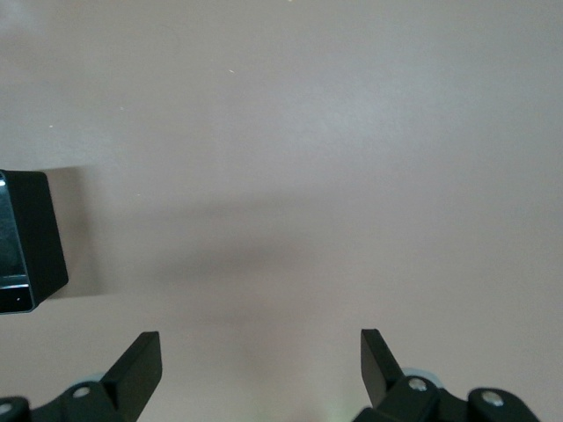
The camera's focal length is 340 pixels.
Let me know the depth of the spot at pixel (x=478, y=336). Measure in cm.

65 centimeters.

Find the real distance, not the image one, between the spot at pixel (x=470, y=262) and the spot at pixel (x=478, y=336). Measure in cm.

15 centimeters.

From where this photo was taken, how far away is the spot at pixel (x=470, y=262) in cm?

62 centimeters.

Depth reading at the spot at pixel (x=511, y=149) in cm?

59 centimeters.

For the log: distance between the spot at pixel (x=90, y=275) and the spot at pixel (x=454, y=222) in cm?

70 centimeters.

When you look at this photo, can you tell me which of the two, the spot at pixel (x=90, y=275) or the spot at pixel (x=520, y=59), is positioned farther away from the camera that took it?

The spot at pixel (x=90, y=275).

Need depth of the spot at pixel (x=454, y=222) from the camera. Measure in cm.

61 centimeters.

How far does the camera sit from the spot at pixel (x=451, y=121) in cm?

58 centimeters.

